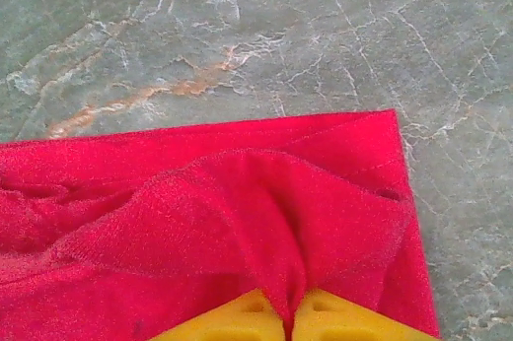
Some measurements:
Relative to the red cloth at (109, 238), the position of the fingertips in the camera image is lower.
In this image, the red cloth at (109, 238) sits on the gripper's left.
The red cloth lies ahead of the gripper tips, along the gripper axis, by 26 millimeters.
